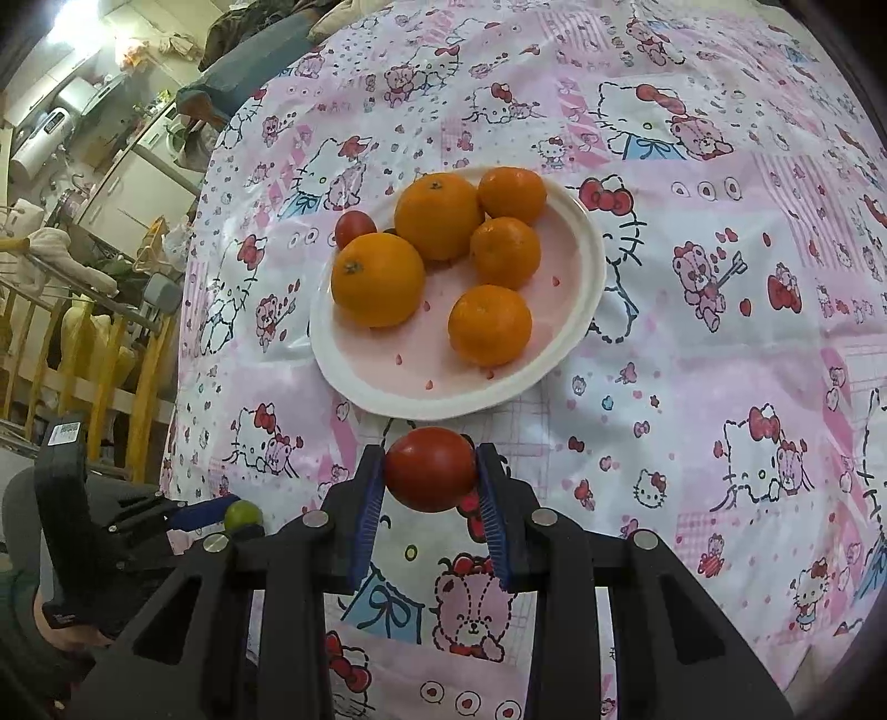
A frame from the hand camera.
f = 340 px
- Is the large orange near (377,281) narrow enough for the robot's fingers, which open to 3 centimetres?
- no
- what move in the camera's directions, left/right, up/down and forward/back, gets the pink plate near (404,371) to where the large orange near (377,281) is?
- 1.5 centimetres left, then 5.3 centimetres up, then 1.9 centimetres back
